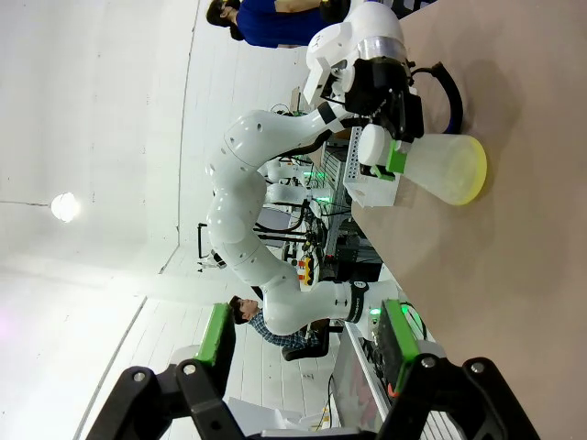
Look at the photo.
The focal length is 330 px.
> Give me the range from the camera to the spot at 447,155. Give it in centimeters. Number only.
41.9
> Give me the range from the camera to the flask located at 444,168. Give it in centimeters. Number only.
42.2
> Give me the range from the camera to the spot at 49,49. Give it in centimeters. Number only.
304.0
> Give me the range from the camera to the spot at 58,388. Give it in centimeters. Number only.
188.9
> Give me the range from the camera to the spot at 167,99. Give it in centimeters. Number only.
377.9
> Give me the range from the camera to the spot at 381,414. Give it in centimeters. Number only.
79.1
